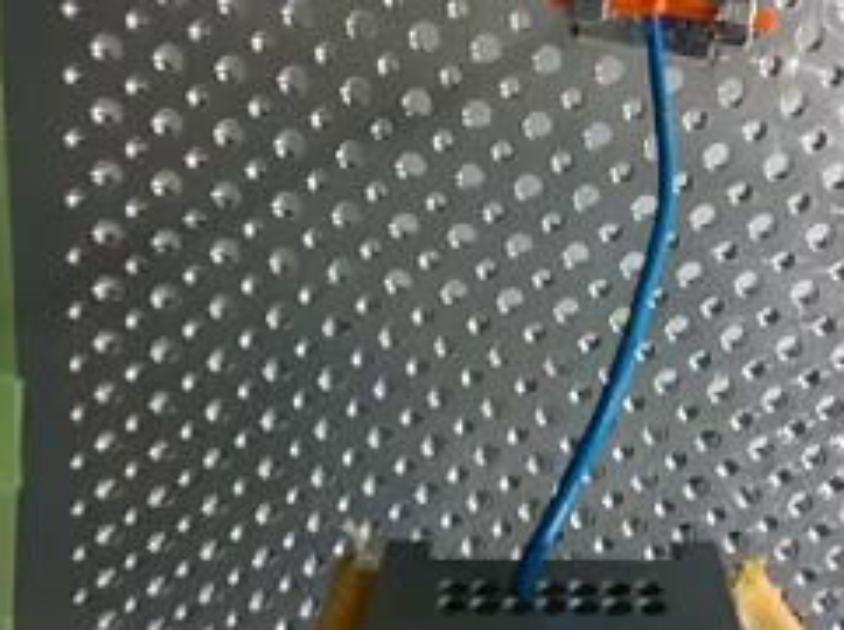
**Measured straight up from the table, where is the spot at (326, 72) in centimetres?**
0.0

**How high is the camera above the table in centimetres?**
35.9

